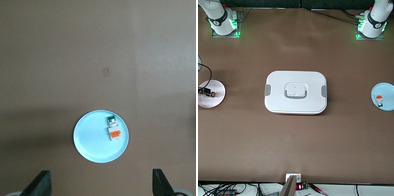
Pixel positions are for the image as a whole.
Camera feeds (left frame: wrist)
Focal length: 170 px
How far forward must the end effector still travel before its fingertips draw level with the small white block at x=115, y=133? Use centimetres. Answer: About 39 centimetres along the axis.
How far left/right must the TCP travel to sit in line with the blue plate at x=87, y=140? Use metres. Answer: It comes to 0.08 metres to the left.
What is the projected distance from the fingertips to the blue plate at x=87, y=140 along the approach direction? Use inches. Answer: That'd be 16 inches.
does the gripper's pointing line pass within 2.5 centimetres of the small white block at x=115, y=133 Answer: no
